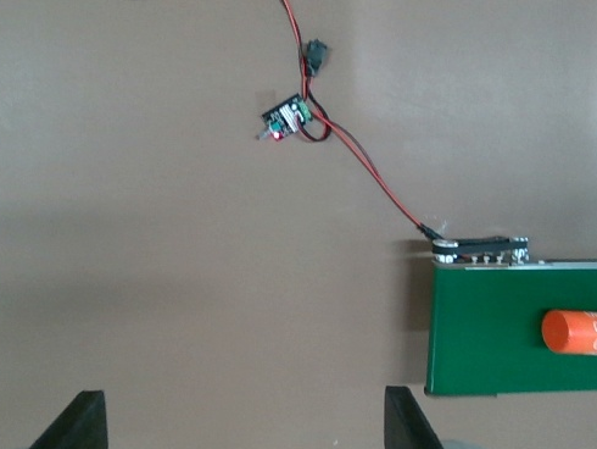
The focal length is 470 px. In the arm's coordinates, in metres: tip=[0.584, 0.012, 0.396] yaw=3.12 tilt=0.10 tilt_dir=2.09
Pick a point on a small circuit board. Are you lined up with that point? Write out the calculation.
Small circuit board: pixel (283, 120)
Spot straight below the gripper: (252, 215)
Offset right in the picture ≈ 0.039 m
Offset up in the picture ≈ 0.110 m
Picture right, in the arm's axes = (cos(yaw), sin(yaw)) = (cos(3.12), sin(3.12)) = (-1.000, 0.022)
Picture up, in the arm's axes = (-sin(yaw), cos(yaw)) = (-0.022, -1.000)
Move = offset right × picture right + offset up × picture up = 0.039 × (-1.000, 0.022) + 0.110 × (-0.022, -1.000) = (-0.041, -0.109) m
Target = tip + move = (0.584, 0.012) + (-0.041, -0.109) = (0.543, -0.097) m
Distance to move = √((-0.041)² + (-0.109)²) = 0.116 m
Lined up (within 0.02 m)? 0.116 ≥ 0.02, so no
